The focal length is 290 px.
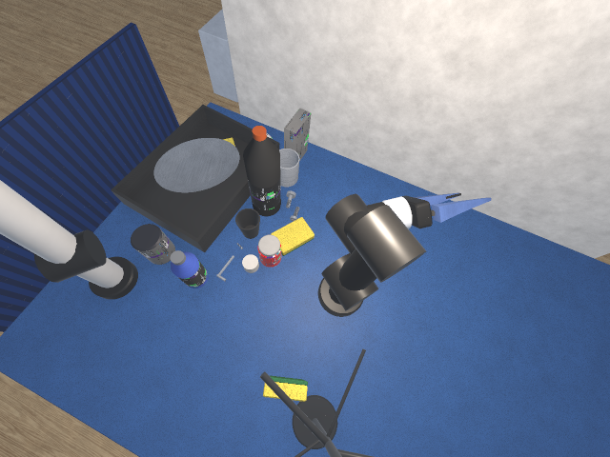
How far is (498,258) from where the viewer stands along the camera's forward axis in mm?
878

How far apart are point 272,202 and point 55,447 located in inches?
55.60

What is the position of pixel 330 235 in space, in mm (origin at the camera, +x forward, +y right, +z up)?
(874, 76, -21)

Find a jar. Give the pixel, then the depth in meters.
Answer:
(270, 250), 0.736 meters

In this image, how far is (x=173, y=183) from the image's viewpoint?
82.4 cm

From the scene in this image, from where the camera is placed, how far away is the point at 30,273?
3.148 ft

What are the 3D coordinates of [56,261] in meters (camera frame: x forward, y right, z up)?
(0.564, -0.480, -0.064)

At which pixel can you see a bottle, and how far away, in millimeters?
(189, 268), 676 millimeters

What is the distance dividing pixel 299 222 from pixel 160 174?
0.422m

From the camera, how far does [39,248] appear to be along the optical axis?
0.520 m

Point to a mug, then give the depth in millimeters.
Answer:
(287, 162), 942 millimeters

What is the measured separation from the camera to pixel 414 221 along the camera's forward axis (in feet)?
2.015

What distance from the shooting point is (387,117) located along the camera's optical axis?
3.351 ft

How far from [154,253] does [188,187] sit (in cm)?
20.3

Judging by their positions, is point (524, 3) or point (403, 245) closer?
point (403, 245)

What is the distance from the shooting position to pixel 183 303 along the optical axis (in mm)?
762

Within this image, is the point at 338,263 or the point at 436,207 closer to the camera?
the point at 436,207

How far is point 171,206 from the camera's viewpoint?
0.879m

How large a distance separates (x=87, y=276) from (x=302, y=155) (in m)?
0.682

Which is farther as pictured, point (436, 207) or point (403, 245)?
point (436, 207)
